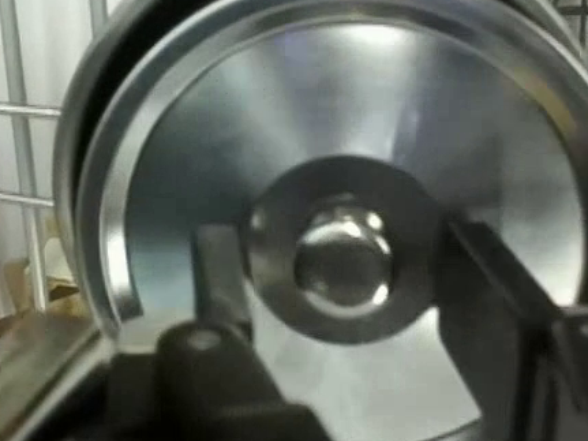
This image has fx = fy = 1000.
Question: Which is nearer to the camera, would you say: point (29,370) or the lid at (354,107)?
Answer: Point (29,370)

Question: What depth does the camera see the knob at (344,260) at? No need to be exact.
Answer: 176 mm

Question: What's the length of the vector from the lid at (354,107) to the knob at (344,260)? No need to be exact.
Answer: 27 mm

